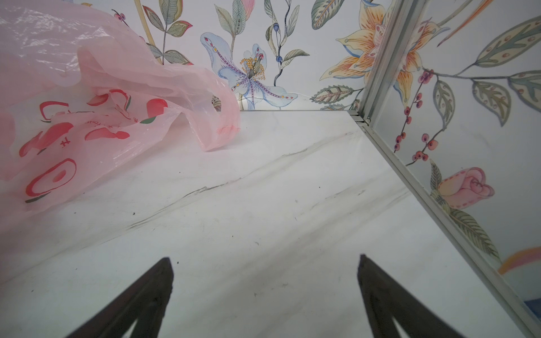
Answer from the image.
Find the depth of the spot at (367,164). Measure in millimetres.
Estimated at 305 millimetres.
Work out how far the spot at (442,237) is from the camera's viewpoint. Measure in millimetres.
Maybe 215 millimetres.
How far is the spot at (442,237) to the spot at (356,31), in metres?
The distance is about 0.373 metres.
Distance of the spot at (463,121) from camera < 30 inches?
Yep.
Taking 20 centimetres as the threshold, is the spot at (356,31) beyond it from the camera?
Yep.
